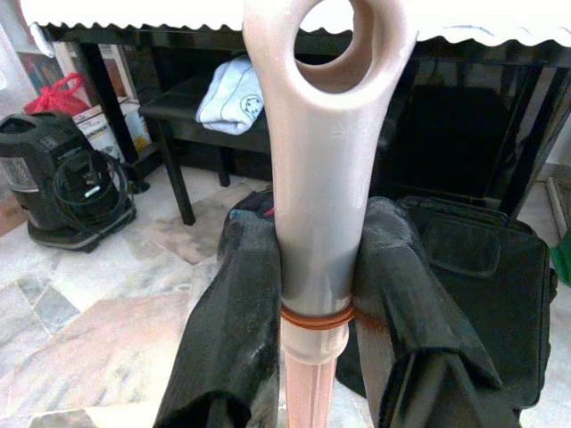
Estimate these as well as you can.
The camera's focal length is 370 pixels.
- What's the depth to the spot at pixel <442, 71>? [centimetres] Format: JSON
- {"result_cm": 91.7}
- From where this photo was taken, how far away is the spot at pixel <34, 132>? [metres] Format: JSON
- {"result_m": 1.050}
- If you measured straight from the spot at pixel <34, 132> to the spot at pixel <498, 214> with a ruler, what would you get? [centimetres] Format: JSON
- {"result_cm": 128.8}
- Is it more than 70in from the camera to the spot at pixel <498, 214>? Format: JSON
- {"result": false}
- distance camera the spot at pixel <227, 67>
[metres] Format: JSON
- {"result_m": 0.927}
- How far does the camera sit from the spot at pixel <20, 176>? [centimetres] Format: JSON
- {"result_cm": 107.9}
